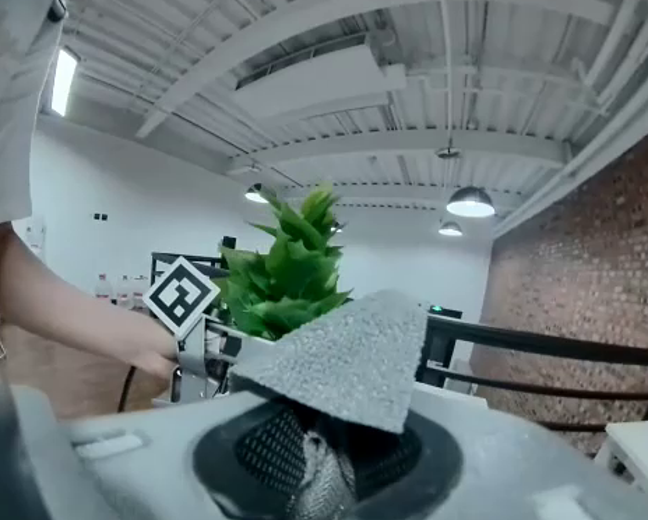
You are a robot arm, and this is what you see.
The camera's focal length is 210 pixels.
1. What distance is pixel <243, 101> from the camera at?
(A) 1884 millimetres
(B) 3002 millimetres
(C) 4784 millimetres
A
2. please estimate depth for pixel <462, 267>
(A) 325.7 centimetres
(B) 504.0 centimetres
B
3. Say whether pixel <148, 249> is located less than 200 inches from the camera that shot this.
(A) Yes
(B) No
A
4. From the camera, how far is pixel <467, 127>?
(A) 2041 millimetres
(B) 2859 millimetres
A
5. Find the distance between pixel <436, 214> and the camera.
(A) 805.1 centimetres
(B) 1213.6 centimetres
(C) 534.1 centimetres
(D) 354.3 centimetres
C
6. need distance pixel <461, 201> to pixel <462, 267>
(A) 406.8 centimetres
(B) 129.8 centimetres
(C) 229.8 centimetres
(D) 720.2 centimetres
A
